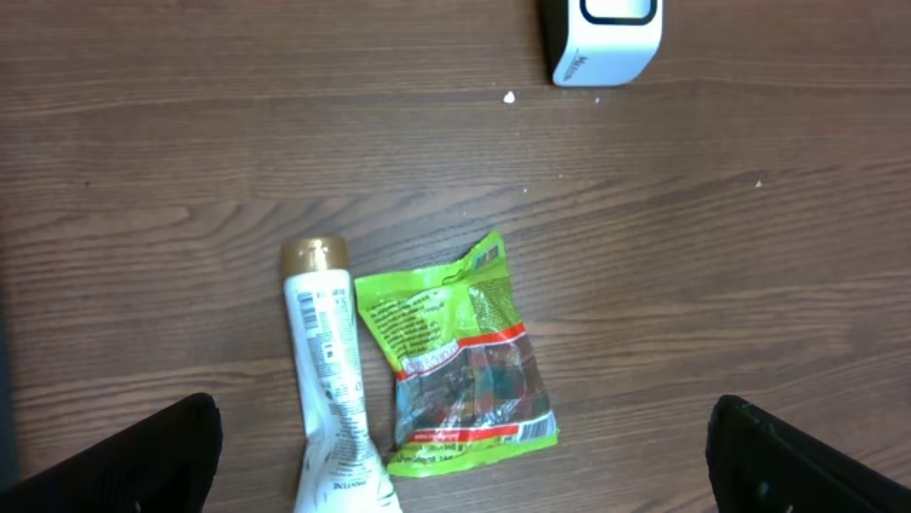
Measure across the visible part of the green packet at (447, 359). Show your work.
Real span ≈ 15.2 cm
Opposite edges: (421, 270), (478, 464)
Apparent span = √((478 − 421)² + (464 − 270)²) = 202 px
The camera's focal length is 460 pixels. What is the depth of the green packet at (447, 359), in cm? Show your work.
Distance from the camera = focal length × real span / apparent span = 460 × 15.2 / 202 = 34.6 cm
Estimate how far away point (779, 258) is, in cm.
45.7
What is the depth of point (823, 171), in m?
0.487
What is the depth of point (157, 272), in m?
0.345
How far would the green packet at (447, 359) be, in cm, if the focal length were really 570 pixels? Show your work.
Distance from the camera = focal length × real span / apparent span = 570 × 15.2 / 202 = 42.9 cm
